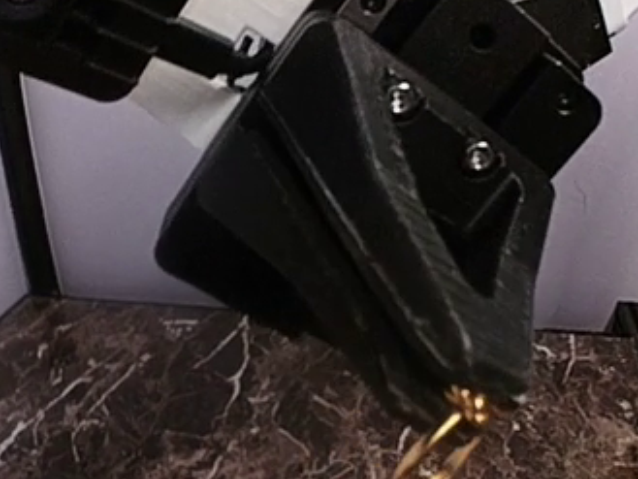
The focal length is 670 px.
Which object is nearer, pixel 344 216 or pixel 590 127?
pixel 344 216

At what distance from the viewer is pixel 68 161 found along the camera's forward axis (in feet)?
2.59

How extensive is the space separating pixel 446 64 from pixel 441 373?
0.283ft

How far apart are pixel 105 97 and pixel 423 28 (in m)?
0.07

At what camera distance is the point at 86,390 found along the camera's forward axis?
59.0 centimetres

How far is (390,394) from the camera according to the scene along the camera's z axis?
0.293 feet

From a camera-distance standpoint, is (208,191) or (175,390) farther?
(175,390)

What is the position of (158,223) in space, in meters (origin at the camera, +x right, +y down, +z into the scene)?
(-0.194, -0.020, 0.791)

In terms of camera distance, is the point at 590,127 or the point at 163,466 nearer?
the point at 590,127

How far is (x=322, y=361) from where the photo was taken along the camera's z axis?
62.0 centimetres

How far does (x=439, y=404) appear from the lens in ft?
0.28

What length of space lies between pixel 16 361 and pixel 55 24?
60.7 centimetres

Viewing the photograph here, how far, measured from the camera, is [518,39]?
14.6 cm

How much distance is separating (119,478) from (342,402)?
0.20 metres

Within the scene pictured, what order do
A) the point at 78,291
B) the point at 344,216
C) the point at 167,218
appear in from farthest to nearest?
the point at 78,291, the point at 167,218, the point at 344,216

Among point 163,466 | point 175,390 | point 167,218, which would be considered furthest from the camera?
point 175,390

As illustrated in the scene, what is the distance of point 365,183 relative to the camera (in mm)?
104

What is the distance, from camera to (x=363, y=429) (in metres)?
0.53

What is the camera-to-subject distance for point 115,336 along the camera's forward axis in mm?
681

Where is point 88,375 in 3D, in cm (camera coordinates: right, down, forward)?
(-22.6, 12.9, 61.5)

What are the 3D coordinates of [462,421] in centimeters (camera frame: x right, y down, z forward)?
(1.9, 2.4, 8.6)

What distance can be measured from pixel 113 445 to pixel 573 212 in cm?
51.5

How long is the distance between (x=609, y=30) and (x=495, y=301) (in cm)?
20.2
